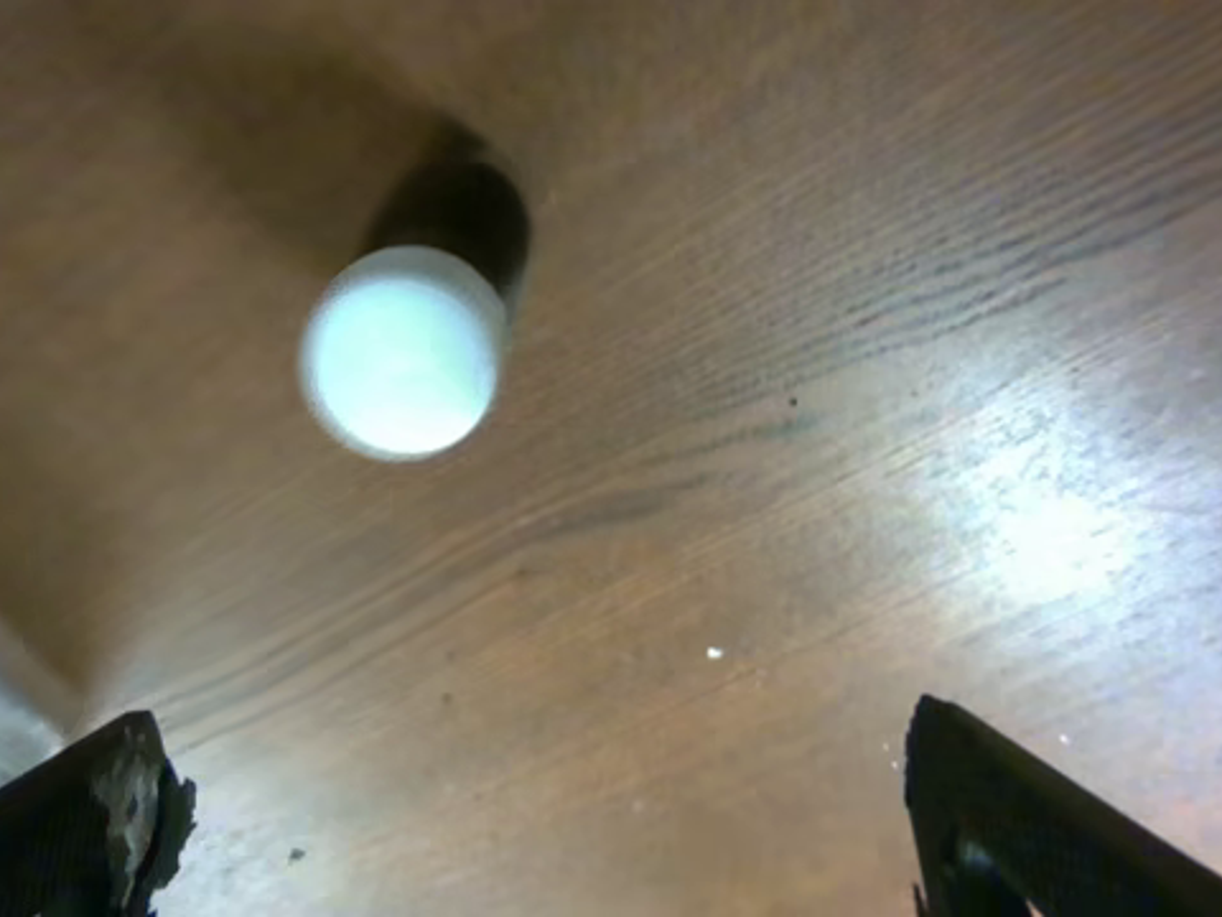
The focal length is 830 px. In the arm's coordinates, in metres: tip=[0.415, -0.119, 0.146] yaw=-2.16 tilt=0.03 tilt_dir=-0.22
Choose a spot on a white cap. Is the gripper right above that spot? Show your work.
White cap: pixel (406, 327)
Where the gripper would land: (513, 365)
Offset right in the picture ≈ -0.015 m
Offset up in the picture ≈ 0.039 m
Picture right, in the arm's axes = (cos(yaw), sin(yaw)) = (cos(-2.16), sin(-2.16)) = (-0.556, -0.831)
Picture up, in the arm's axes = (-sin(yaw), cos(yaw)) = (0.831, -0.556)
Move = offset right · picture right + offset up · picture up = -0.015 · (-0.556, -0.831) + 0.039 · (0.831, -0.556) = (0.041, -0.009) m
Goal = tip + move = (0.415, -0.119) + (0.041, -0.009) = (0.456, -0.128) m
Distance to move = √(0.041² + (-0.009)²) = 0.042 m
Lined up (within 0.02 m)? 0.042 ≥ 0.02, so no
